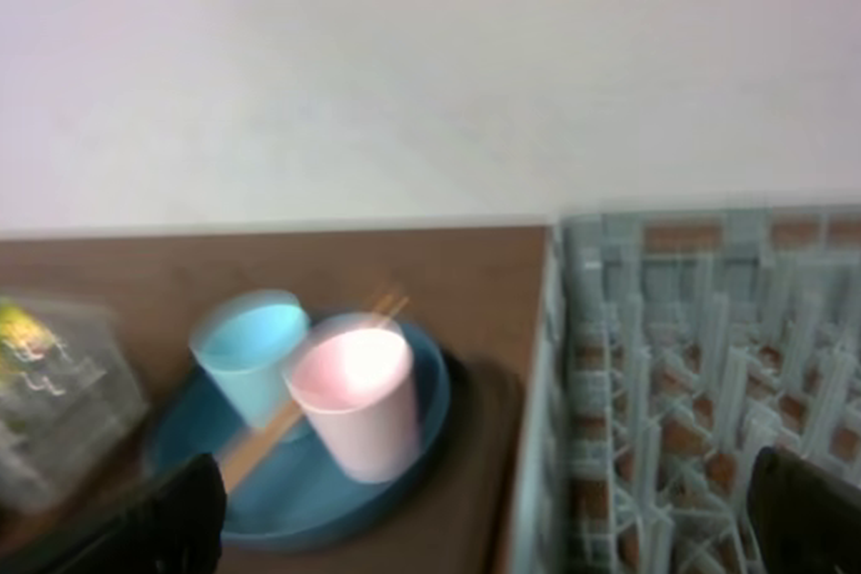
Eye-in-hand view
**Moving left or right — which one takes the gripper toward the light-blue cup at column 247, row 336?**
left

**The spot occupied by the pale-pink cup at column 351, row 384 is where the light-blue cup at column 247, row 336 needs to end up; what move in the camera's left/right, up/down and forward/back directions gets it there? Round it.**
8 centimetres to the right, 3 centimetres down and 3 centimetres back

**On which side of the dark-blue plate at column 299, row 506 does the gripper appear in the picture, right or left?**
right

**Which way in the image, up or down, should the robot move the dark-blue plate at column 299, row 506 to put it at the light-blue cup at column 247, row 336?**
up

